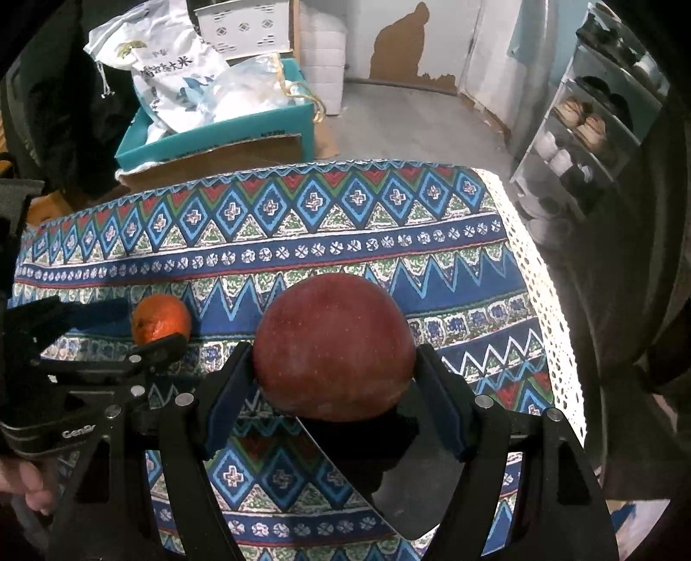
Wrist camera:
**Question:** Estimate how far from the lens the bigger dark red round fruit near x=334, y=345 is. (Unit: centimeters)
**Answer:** ~9.2 centimeters

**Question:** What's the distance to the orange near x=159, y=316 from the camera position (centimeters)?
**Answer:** ~15.0 centimeters

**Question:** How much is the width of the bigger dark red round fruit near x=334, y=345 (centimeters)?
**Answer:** ~6.7 centimeters

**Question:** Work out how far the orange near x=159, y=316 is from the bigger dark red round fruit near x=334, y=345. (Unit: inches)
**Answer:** ~5.1 inches

